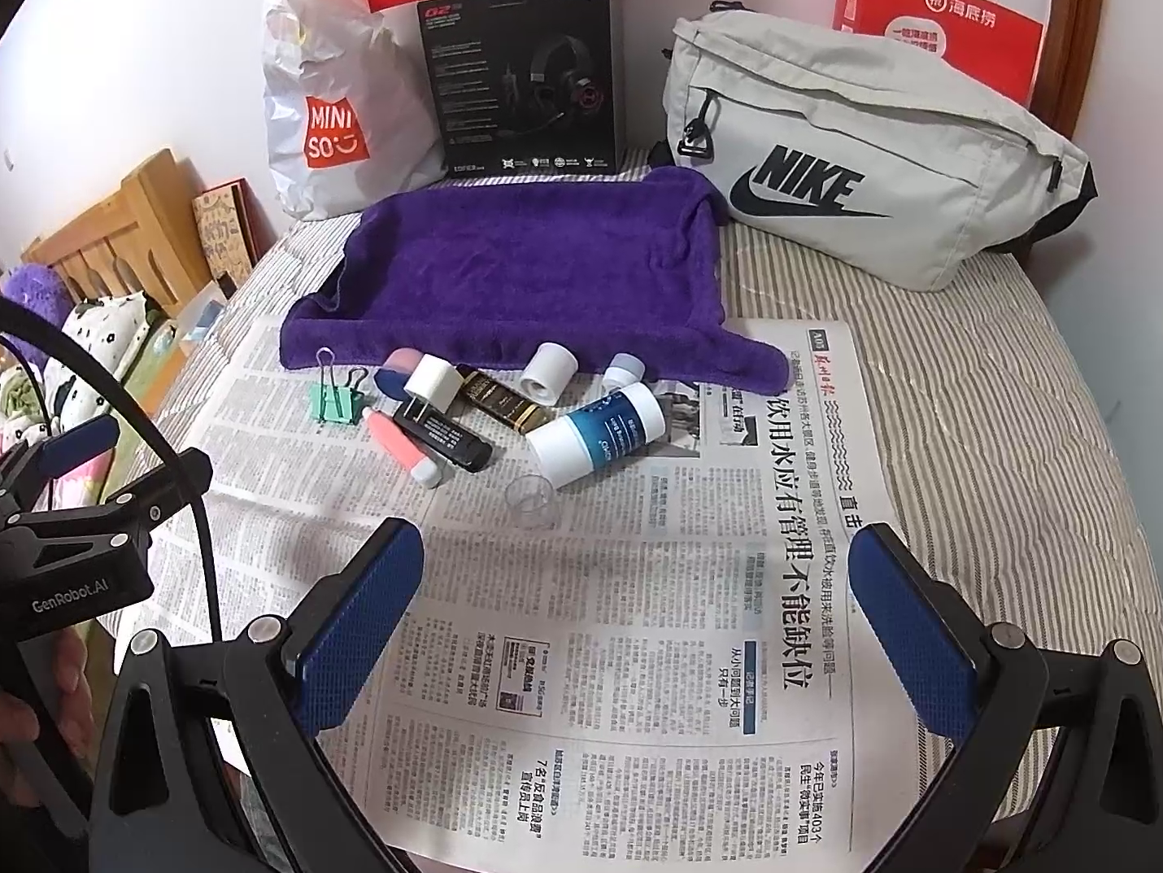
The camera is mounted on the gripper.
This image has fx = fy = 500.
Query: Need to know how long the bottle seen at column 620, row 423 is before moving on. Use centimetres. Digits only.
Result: 7.5
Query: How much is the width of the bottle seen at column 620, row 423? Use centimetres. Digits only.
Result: 3.4
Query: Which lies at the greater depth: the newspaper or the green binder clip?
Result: green binder clip
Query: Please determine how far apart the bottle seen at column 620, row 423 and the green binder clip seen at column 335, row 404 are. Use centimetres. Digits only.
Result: 21.4
